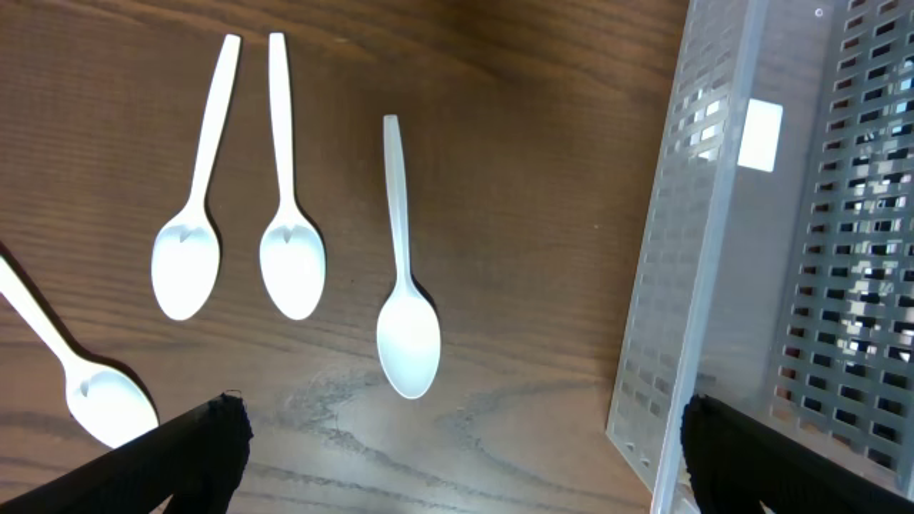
The distance separating the pale utensil seen at (186, 249) from the fingertips is 23.8 centimetres.
